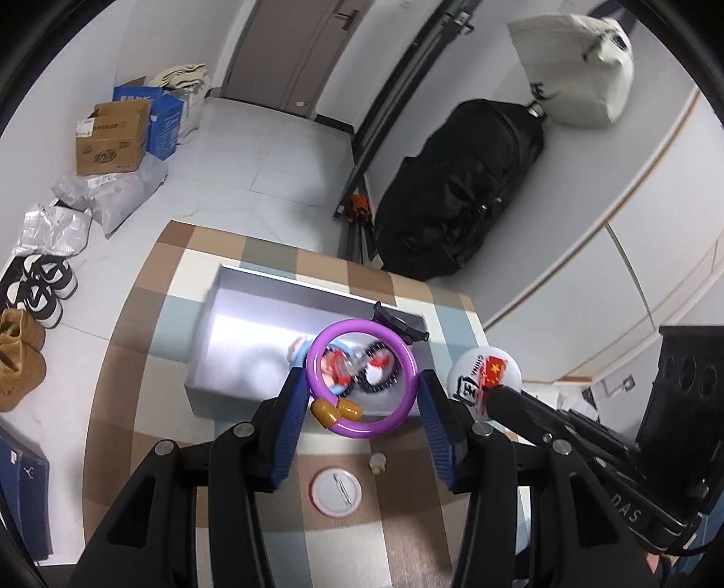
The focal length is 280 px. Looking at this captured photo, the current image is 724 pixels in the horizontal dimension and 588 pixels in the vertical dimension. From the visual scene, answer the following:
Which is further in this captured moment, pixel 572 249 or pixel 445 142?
pixel 445 142

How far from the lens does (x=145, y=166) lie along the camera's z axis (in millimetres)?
675

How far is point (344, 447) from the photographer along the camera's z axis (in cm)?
20.6

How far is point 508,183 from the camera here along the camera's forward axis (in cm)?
40.5

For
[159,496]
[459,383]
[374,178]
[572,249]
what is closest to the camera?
[159,496]

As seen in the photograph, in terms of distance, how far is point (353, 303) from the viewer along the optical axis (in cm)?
22.8

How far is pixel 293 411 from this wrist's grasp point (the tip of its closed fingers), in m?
0.044

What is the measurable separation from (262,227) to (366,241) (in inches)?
16.03

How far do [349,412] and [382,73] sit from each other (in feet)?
8.072

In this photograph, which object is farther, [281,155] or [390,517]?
[281,155]

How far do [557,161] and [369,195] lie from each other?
0.993m

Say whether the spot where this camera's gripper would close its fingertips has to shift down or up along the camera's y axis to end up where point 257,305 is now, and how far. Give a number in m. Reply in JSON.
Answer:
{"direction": "up", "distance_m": 0.038}

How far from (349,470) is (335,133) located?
2.342 meters

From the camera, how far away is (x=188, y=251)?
24.3 cm

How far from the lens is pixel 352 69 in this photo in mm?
1598

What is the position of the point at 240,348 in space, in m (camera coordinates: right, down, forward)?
(-0.100, 0.033, 0.215)

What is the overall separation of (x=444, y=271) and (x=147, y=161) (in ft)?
3.497

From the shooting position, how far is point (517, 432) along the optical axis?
11.3 cm

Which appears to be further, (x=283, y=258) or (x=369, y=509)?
(x=283, y=258)

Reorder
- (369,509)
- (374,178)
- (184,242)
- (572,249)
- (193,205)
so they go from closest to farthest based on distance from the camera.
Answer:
(369,509) → (184,242) → (572,249) → (193,205) → (374,178)

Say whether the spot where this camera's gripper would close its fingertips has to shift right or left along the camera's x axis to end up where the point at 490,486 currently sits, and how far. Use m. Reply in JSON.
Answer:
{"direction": "right", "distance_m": 0.032}

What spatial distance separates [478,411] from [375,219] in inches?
24.12

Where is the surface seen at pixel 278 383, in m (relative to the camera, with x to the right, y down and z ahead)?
(-0.067, 0.060, 0.213)

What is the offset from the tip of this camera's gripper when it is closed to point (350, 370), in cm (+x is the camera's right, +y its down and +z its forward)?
(-0.8, 1.4, 8.6)

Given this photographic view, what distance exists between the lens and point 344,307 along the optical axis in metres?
0.230

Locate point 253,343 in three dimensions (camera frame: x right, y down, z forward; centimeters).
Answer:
(-9.1, 2.9, 22.3)

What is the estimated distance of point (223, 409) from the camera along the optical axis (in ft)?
0.495
